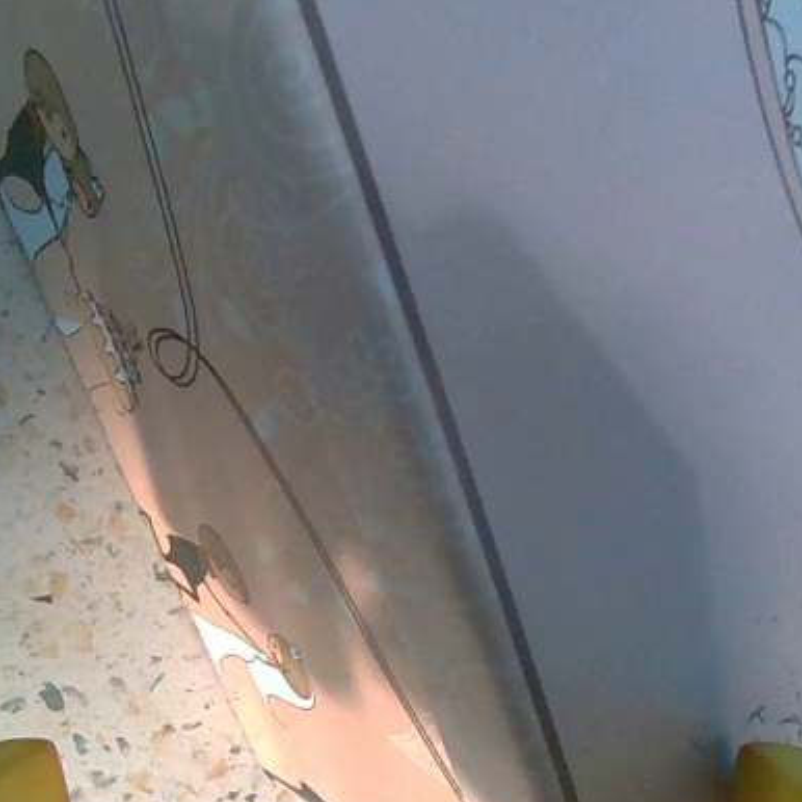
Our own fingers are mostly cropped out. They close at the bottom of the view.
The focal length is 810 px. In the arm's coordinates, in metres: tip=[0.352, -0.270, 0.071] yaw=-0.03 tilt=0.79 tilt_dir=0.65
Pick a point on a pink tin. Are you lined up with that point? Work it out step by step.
Pink tin: pixel (586, 410)
Where the gripper would land, going straight down: (389, 788)
Gap right in the picture ≈ 0.004 m
Gap up in the picture ≈ 0.042 m
Picture right, in the arm's axes = (cos(yaw), sin(yaw)) = (cos(-0.03), sin(-0.03)) = (1.000, -0.030)
Picture up, in the arm's axes = (-sin(yaw), cos(yaw)) = (0.030, 1.000)
Move = gap right × picture right + gap up × picture up = 0.004 × (1.000, -0.030) + 0.042 × (0.030, 1.000) = (0.005, 0.042) m
New position = tip + move = (0.352, -0.270) + (0.005, 0.042) = (0.357, -0.228) m
Distance to move = √(0.005² + 0.042²) = 0.042 m
Lined up (within 0.02 m)? 0.042 ≥ 0.02, so no
